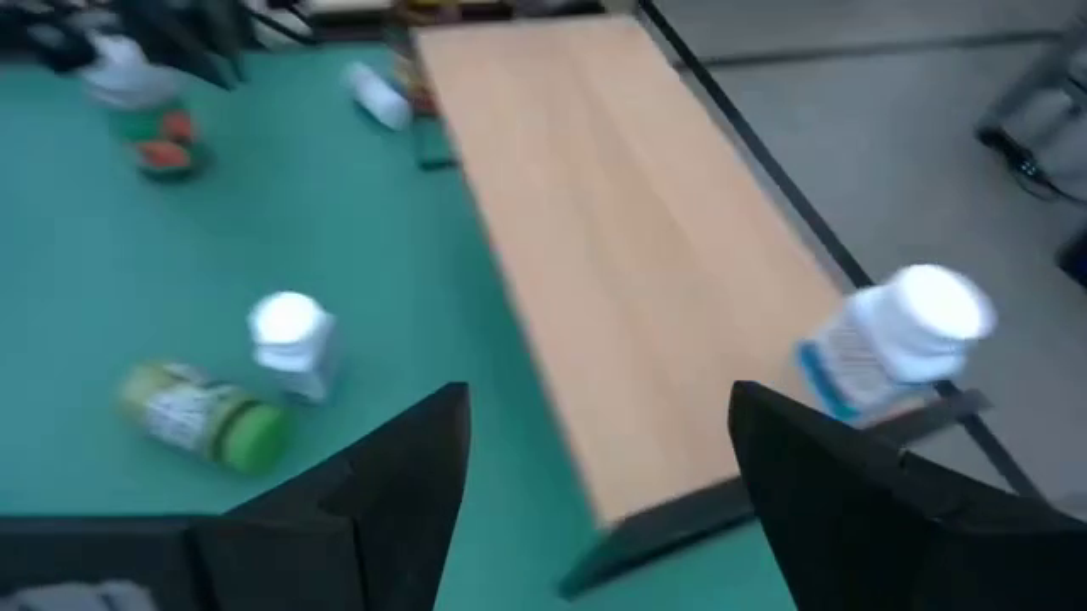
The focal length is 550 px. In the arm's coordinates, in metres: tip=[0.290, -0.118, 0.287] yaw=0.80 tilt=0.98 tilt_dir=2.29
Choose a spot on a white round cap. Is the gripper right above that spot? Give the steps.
White round cap: at (289, 314)
Spot straight below the gripper: (506, 605)
Gap right in the picture ≈ -0.149 m
Gap up in the picture ≈ 0.149 m
Picture right, in the arm's axes = (cos(yaw), sin(yaw)) = (cos(0.80), sin(0.80)) = (0.697, 0.717)
Picture up, in the arm's axes = (-sin(yaw), cos(yaw)) = (-0.717, 0.697)
Move = gap right × picture right + gap up × picture up = -0.149 × (0.697, 0.717) + 0.149 × (-0.717, 0.697) = (-0.211, -0.003) m
New position = tip + move = (0.290, -0.118) + (-0.211, -0.003) = (0.079, -0.121) m
Length of the move = √((-0.211)² + (-0.003)²) = 0.211 m
Lined up (within 0.02 m)? 0.211 ≥ 0.02, so no
